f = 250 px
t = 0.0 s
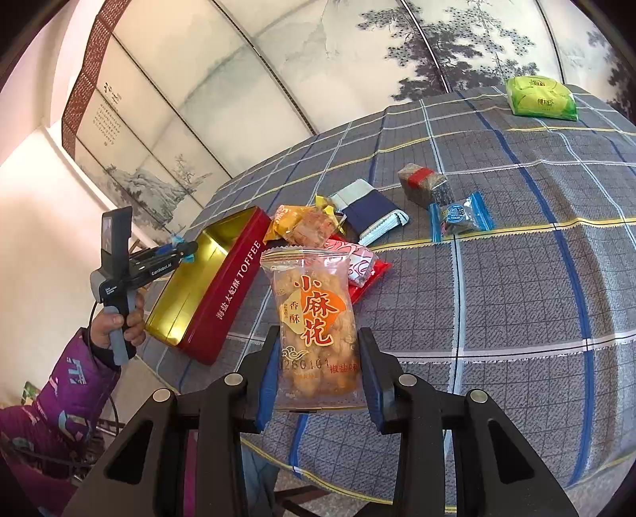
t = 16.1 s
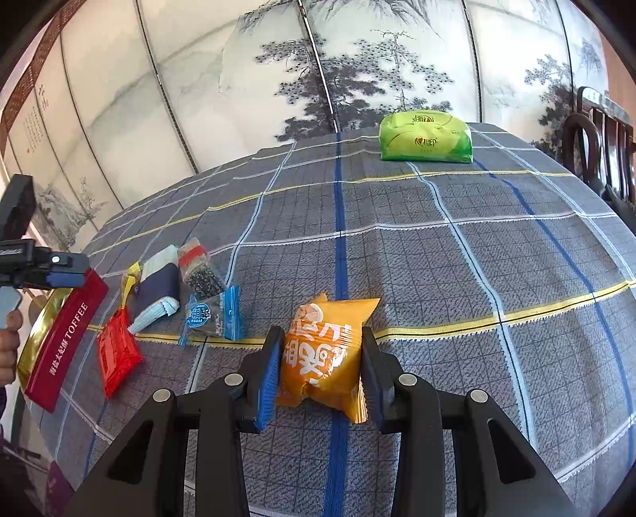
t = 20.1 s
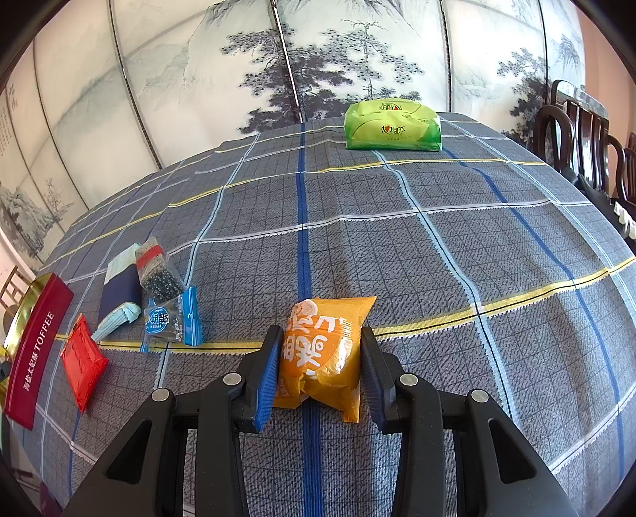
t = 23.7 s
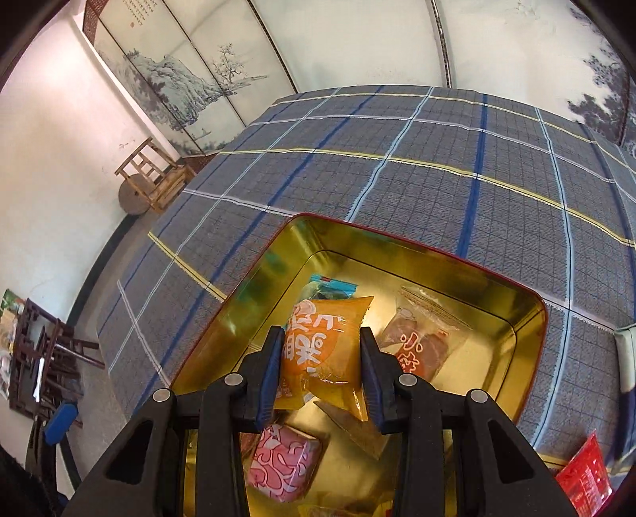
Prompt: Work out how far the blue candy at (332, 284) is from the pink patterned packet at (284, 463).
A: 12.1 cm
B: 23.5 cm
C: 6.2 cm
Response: A

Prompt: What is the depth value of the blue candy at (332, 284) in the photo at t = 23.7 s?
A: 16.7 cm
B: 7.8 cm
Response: A

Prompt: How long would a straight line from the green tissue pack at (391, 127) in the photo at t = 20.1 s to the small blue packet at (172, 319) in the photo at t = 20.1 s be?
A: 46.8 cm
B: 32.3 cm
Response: B

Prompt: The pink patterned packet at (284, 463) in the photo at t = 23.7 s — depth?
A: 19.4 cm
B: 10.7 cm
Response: B

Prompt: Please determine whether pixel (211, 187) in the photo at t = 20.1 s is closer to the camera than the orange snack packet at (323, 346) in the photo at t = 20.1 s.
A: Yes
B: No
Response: B

